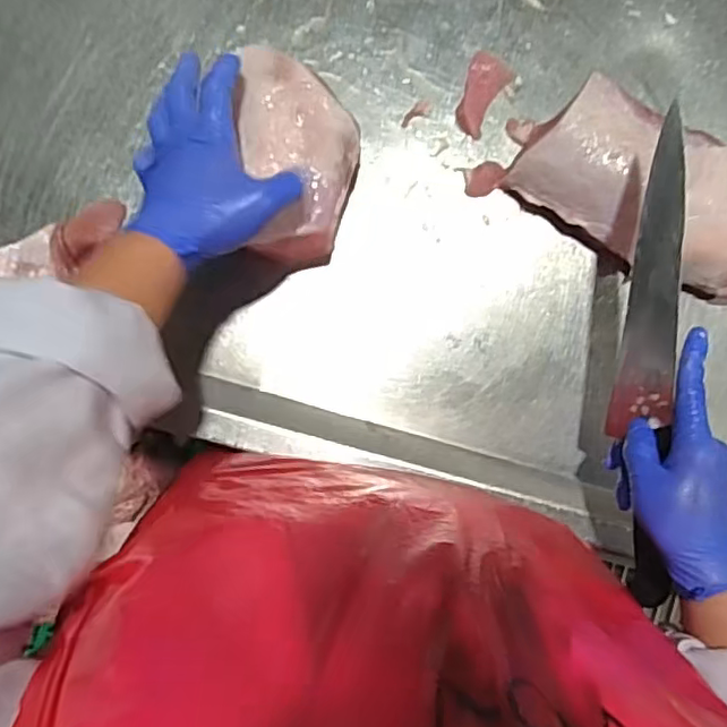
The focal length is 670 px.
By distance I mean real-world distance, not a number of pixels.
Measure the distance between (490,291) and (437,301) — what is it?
0.155ft

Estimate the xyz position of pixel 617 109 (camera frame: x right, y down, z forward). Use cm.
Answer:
(20.5, -20.4, 52.5)

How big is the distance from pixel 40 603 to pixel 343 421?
0.303m

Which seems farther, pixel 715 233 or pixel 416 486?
pixel 715 233

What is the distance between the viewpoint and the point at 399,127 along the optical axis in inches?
23.30

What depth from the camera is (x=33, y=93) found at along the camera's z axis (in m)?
0.600

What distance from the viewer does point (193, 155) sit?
18.76 inches

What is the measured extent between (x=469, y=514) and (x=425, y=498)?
31 mm

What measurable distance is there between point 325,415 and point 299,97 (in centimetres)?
25.5

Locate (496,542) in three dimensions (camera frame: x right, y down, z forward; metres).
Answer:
(0.075, 0.100, 0.368)

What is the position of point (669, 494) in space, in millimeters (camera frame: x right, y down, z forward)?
(206, 88, 432)

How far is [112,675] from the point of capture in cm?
23.4

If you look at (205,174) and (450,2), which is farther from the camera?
(450,2)

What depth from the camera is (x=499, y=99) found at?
59.0 cm

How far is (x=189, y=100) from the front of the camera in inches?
19.78

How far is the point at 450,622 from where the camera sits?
0.284 m

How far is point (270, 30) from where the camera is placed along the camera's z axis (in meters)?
0.596

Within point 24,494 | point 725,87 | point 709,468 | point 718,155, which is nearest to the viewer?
point 24,494

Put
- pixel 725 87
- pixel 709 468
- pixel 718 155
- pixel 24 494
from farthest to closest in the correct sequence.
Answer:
pixel 725 87
pixel 718 155
pixel 709 468
pixel 24 494

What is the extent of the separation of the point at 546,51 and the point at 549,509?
1.326ft

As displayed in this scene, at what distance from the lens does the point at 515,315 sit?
58.2 cm

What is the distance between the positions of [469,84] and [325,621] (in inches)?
18.80

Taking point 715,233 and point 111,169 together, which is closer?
point 715,233
